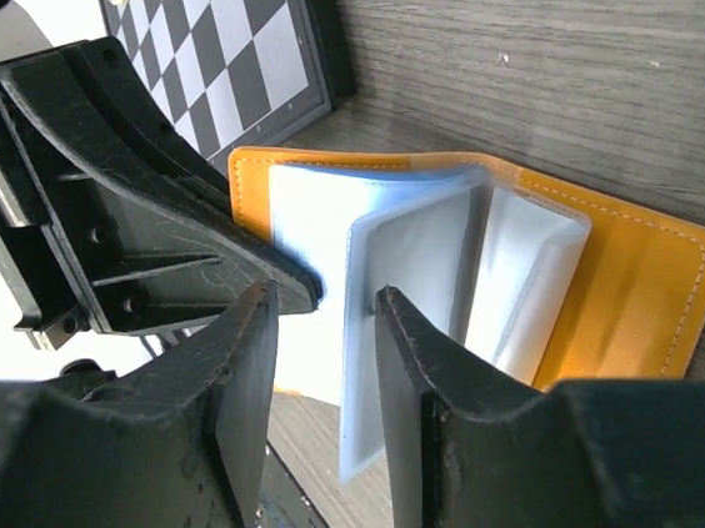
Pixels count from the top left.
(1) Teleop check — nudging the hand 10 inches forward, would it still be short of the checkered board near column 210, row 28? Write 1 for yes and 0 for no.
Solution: 0
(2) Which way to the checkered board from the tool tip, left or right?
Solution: Left.
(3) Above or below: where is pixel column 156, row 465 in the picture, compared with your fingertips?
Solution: Below.
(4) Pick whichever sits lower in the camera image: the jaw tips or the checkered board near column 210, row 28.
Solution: The jaw tips.
